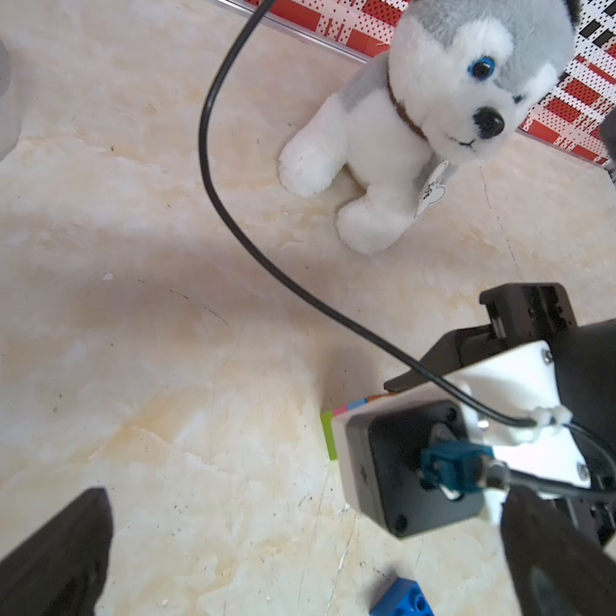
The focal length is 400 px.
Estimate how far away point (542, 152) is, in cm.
64.5
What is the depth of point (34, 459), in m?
0.22
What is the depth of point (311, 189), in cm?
37.0
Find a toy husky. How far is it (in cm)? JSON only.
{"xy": [440, 97], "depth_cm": 26.5}
